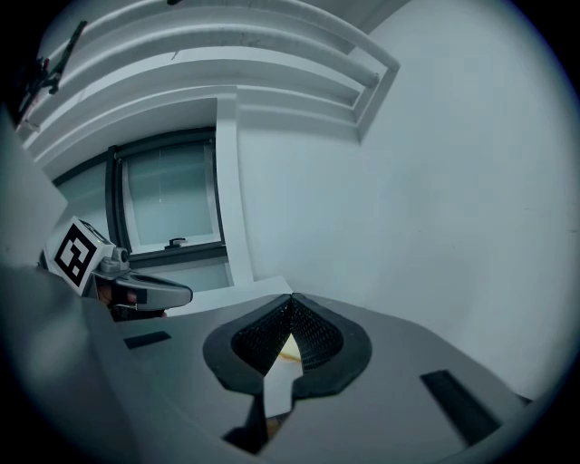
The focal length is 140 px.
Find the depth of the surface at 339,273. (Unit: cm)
95.9 centimetres.
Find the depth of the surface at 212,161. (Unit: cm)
83.2 centimetres.
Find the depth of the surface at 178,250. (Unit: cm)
77.6 centimetres.
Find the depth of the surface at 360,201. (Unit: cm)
95.3 centimetres.
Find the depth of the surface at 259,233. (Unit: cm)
73.3 centimetres.
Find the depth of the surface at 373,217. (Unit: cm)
93.3 centimetres.
